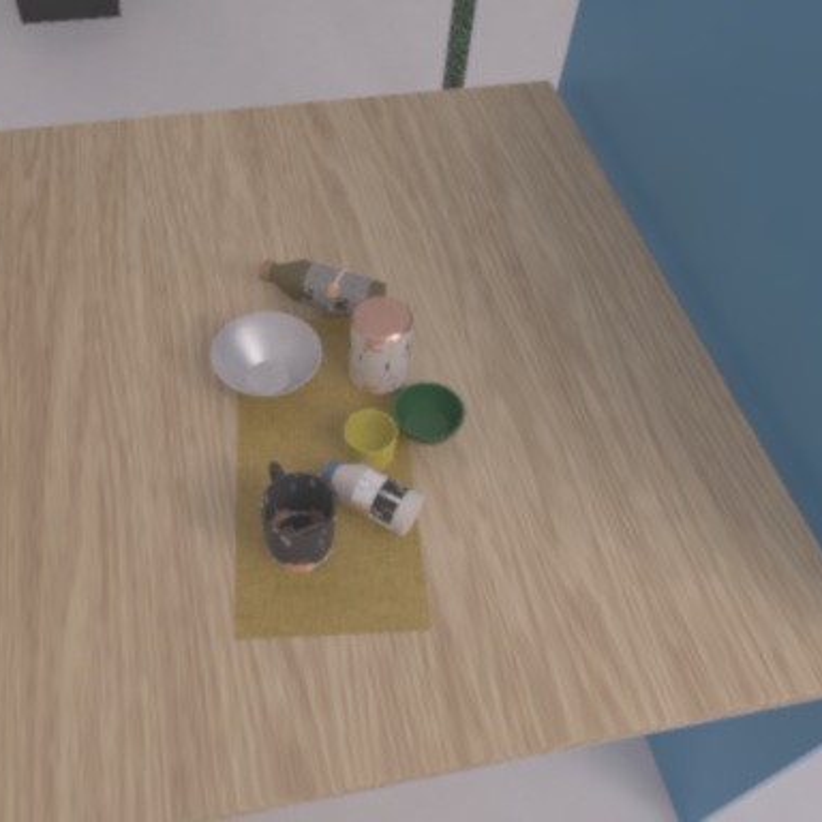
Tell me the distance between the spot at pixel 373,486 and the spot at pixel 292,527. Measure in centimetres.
11 cm
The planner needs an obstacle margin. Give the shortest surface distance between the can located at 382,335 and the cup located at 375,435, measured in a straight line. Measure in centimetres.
6 cm
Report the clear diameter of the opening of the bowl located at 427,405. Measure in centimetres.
8 cm
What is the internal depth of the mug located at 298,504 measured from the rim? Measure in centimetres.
8 cm
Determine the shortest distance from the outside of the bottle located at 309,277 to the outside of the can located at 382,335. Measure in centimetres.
3 cm
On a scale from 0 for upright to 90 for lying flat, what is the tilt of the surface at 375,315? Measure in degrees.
90 degrees
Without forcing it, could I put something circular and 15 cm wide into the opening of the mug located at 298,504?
No
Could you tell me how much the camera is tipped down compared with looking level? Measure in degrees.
53 degrees
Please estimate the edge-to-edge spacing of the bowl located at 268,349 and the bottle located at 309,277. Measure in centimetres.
6 cm
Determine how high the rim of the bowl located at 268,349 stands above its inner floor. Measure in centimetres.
5 cm
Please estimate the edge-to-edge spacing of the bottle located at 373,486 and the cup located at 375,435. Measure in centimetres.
1 cm
